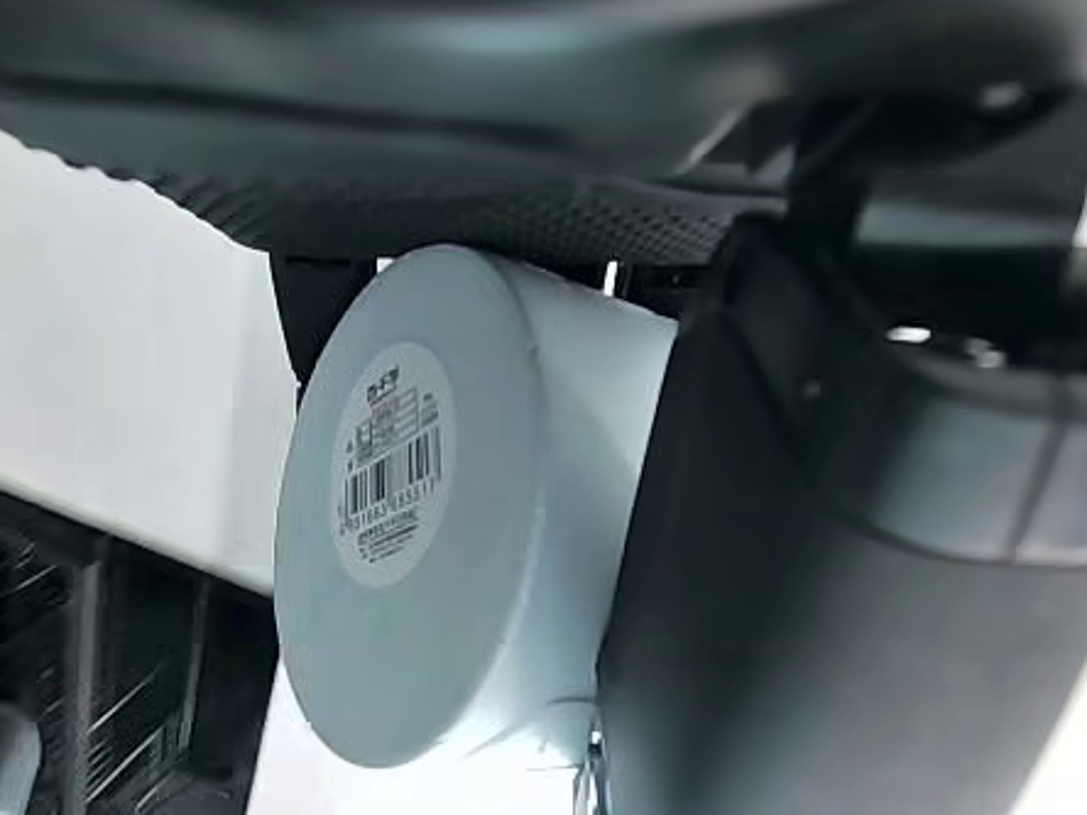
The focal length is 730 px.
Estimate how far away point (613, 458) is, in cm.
7.4
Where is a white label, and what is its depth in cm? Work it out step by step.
Location: (395, 458)
Opposite edges: (377, 587), (408, 344)
Size in the image = √((408 - 377)² + (587 - 344)²) = 245 px
Real size ≈ 3.1 cm
Distance = focal length × real size / size in the image = 730 × 3.1 / 245 = 9.2 cm
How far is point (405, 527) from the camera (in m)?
0.088
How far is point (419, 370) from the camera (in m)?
0.091
